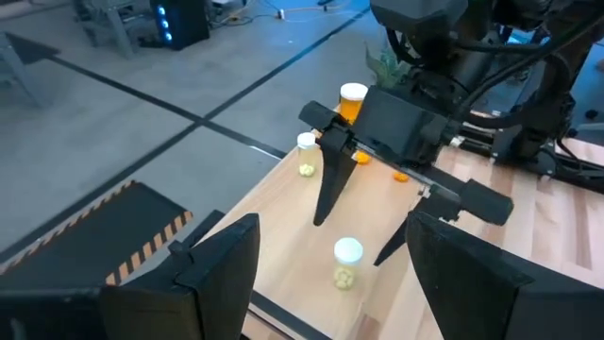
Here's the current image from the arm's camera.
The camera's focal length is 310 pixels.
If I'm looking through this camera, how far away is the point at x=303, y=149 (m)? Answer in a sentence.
The distance from the camera to the point at x=303, y=149 is 0.406 meters.
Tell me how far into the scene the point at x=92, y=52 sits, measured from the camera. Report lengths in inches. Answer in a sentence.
The camera is separated from the point at x=92, y=52 by 122.1 inches.
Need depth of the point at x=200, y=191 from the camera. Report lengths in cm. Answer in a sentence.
The point at x=200, y=191 appears at a camera distance of 173.6 centimeters.
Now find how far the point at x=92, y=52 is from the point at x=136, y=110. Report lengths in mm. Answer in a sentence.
A string stretched from the point at x=136, y=110 to the point at x=92, y=52 would measure 1392 millimeters.
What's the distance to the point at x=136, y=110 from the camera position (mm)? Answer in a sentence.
Along the camera's viewing axis, the point at x=136, y=110 is 2342 millimeters out.
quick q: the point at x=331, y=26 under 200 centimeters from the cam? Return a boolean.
false
